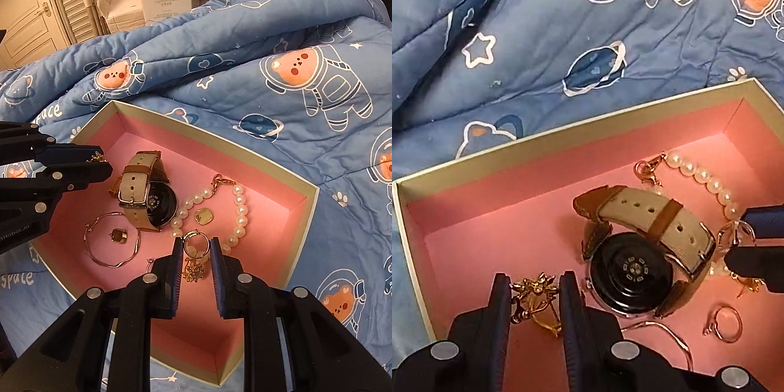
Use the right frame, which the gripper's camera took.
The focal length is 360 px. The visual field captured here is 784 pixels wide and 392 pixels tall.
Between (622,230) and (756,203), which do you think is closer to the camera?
(622,230)

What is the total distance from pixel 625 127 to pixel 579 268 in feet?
0.229

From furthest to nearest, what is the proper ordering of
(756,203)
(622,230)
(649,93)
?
(649,93), (756,203), (622,230)

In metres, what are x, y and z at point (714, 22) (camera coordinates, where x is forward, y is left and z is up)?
(0.245, -0.102, 0.133)

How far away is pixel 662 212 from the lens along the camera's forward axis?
0.121 metres

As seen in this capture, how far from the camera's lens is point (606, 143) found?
17.3 centimetres

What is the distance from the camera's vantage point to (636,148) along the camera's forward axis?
19.1cm

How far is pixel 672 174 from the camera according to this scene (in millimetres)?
204

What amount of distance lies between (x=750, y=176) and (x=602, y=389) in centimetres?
18.2

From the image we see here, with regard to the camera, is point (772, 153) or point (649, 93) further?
point (649, 93)

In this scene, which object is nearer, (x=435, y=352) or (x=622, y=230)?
(x=435, y=352)

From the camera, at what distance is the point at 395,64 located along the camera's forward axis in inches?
5.56

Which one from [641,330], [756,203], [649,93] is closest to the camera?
[641,330]

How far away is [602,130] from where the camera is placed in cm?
16.1

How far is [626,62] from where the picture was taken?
0.237 metres

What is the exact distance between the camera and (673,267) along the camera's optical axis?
0.166 meters

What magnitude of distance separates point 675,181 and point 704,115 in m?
0.042

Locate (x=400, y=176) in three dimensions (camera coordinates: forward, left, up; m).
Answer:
(0.170, 0.098, 0.010)

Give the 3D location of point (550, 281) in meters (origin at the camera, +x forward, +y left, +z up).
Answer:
(0.162, 0.017, -0.039)

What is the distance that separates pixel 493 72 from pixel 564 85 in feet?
0.170

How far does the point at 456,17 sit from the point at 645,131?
115 millimetres

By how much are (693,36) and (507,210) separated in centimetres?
19.3

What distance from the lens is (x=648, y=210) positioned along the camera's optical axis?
0.407 feet
